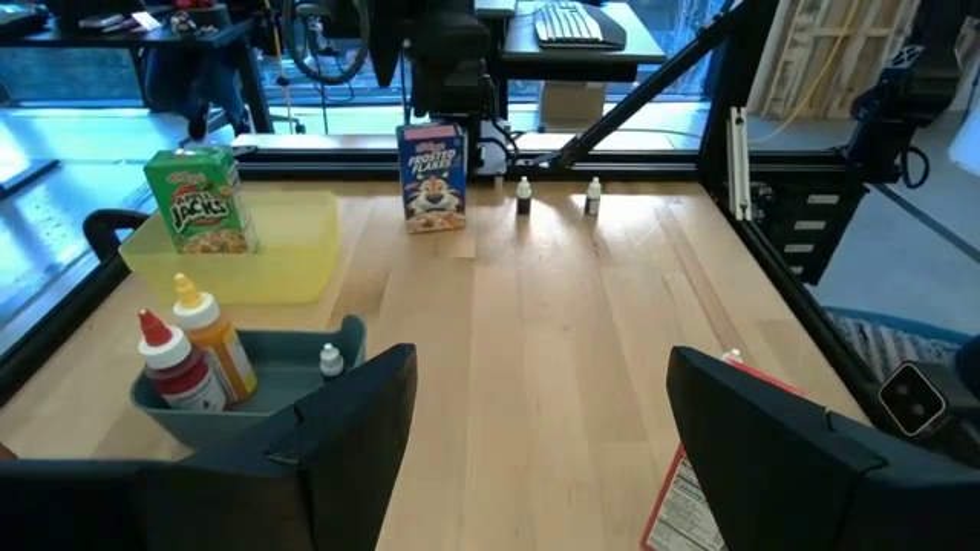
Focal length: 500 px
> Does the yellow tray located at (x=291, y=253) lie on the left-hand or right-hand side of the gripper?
left
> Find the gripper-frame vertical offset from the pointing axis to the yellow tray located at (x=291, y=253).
84 mm down.
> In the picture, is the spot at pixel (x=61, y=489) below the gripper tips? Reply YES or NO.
YES.
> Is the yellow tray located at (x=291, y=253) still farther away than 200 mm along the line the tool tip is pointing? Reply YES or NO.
YES.
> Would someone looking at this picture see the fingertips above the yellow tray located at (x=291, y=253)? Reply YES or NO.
NO.
